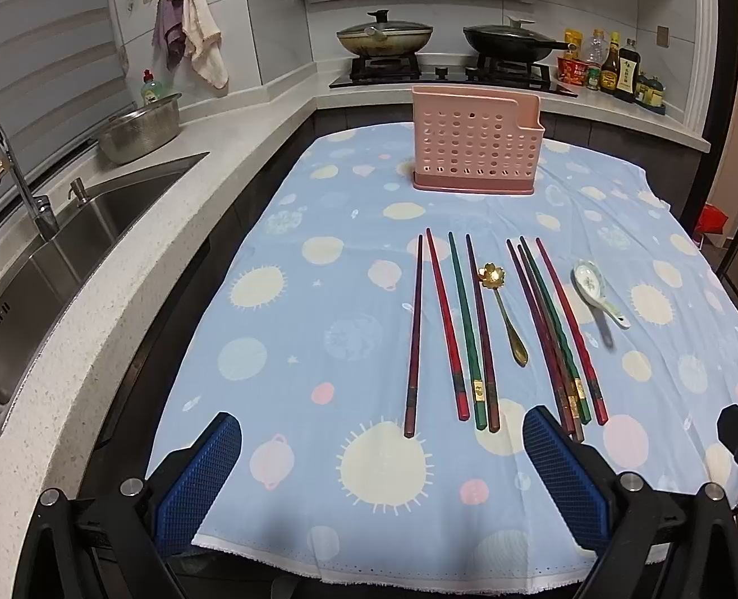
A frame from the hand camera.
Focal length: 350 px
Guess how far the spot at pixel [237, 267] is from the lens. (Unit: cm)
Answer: 39.4 centimetres
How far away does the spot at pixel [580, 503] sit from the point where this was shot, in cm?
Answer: 6.3 centimetres
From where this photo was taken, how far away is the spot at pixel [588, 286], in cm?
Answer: 31.7 centimetres
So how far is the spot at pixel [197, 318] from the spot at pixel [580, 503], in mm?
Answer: 413 millimetres
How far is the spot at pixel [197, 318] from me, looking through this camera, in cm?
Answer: 38.2 centimetres
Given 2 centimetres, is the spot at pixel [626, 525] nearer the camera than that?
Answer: No
